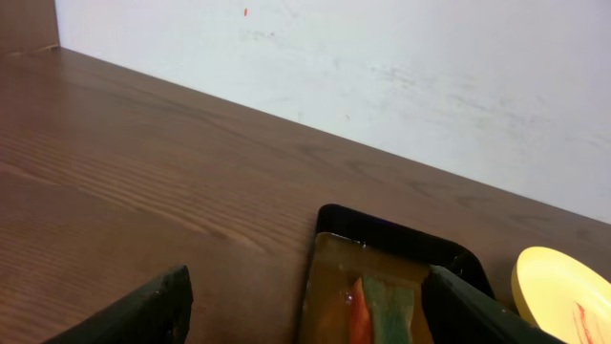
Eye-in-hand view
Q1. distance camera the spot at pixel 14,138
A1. approximately 354 millimetres

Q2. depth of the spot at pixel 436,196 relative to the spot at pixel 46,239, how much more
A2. approximately 268 millimetres

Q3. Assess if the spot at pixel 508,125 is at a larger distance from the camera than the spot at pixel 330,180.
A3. yes

